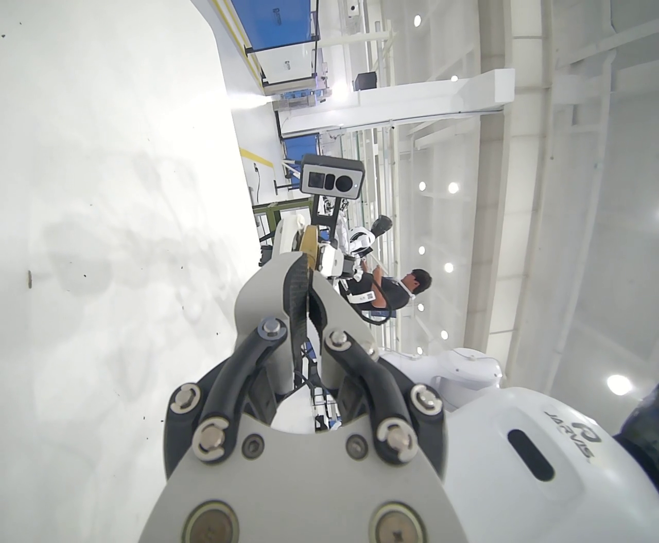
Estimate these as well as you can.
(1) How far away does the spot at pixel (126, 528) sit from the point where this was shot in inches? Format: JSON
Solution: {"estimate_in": 6.6}
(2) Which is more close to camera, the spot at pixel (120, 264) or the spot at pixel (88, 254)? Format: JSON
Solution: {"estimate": "spot at pixel (88, 254)"}
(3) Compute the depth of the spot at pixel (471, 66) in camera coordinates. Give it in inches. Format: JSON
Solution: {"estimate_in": 121.0}
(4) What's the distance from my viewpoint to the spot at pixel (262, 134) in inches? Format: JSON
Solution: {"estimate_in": 156.0}
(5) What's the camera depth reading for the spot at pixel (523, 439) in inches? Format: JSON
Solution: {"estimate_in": 11.5}
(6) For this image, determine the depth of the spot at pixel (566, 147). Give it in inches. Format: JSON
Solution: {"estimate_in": 92.7}
